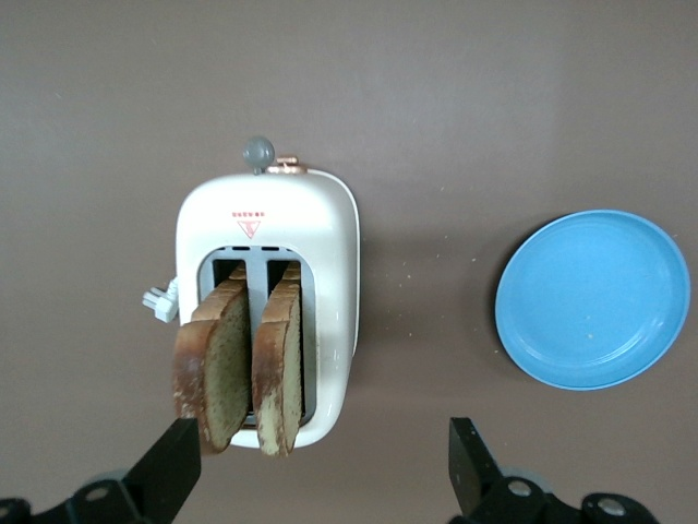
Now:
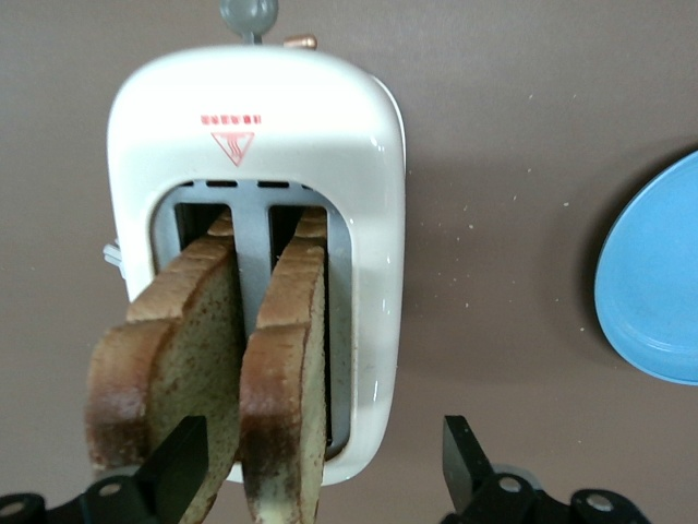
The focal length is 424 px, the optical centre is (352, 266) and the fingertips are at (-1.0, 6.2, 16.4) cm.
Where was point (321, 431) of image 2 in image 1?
[297, 391]
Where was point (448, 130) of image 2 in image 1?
[389, 211]
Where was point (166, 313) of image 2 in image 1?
[211, 317]
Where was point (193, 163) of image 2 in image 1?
[226, 237]
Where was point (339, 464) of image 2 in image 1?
[309, 428]
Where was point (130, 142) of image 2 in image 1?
[191, 226]
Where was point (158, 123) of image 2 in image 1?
[208, 216]
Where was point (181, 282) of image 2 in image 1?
[219, 302]
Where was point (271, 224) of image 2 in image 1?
[268, 271]
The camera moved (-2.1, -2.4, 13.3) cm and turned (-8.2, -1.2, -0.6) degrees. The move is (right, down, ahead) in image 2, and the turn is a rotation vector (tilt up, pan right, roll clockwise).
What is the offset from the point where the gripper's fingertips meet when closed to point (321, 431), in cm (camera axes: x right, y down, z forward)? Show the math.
Same point in image 1: (297, 391)
Lens distortion: small
With the camera's turn undone = (297, 391) rotated by (8.2, 1.2, 0.6) degrees = (307, 327)
Shift in y = 327 - 431 = -104 px
Pixels from centre = 327 - 266 = 61 px
Depth = (focal length * move down - pixels from centre * move ahead) / shift = (424 * (-2.4) - 61 * 13.3) / (-104) = (-1017.6 - 811.3) / (-104) = -1828.9 / (-104) = 17.6 cm
Right of the camera = (x - centre x) * depth / focal length = (321 - 352) * 17.6 / 424 = -1.3 cm
Down from the camera = (y - centre y) * depth / focal length = (431 - 266) * 17.6 / 424 = 6.8 cm
From the fingertips = (right, down, depth) - fingertips = (-1.3, 6.8, 17.6) - (-1.0, 6.2, 16.4) = (-0.3, 0.6, 1.2) cm
Is that point where the fingertips would close? maybe
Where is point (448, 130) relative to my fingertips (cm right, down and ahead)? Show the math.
Same point in image 1: (389, 211)
Lens distortion: small
With the camera's turn undone = (389, 211) rotated by (8.2, 1.2, 0.6) degrees = (400, 148)
Shift in x = 400 - 448 = -48 px
Pixels from centre = 400 - 352 = 48 px
Depth = (focal length * move right - pixels from centre * move ahead) / shift = (424 * (-2.1) - 48 * 13.3) / (-48) = (-890.4 - 638.4) / (-48) = -1528.8 / (-48) = 31.8 cm
Right of the camera = (x - centre x) * depth / focal length = (448 - 352) * 31.8 / 424 = 7.2 cm
Down from the camera = (y - centre y) * depth / focal length = (130 - 266) * 31.8 / 424 = -10.2 cm
From the fingertips = (right, down, depth) - fingertips = (7.2, -10.2, 31.8) - (-1.0, 6.2, 16.4) = (8.2, -16.4, 15.4) cm
Is that point where the fingertips would close? no
